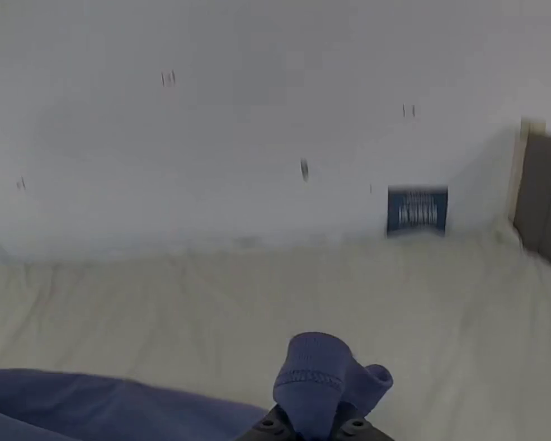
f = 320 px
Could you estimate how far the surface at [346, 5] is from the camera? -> 0.669 m, roughly.
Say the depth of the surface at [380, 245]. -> Depth: 0.746 m.
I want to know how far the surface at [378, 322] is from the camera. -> Looks like 0.457 m.
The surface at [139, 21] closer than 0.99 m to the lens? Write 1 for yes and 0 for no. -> 1
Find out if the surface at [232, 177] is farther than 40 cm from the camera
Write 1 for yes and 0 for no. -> 1
